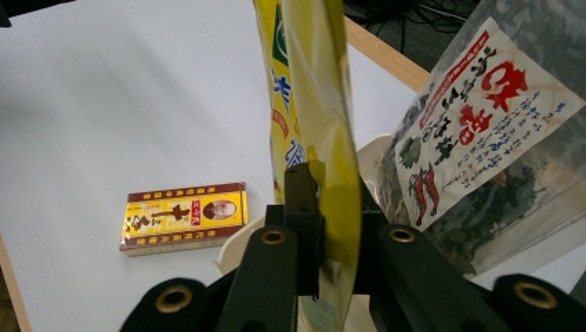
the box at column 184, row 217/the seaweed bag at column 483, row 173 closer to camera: the seaweed bag
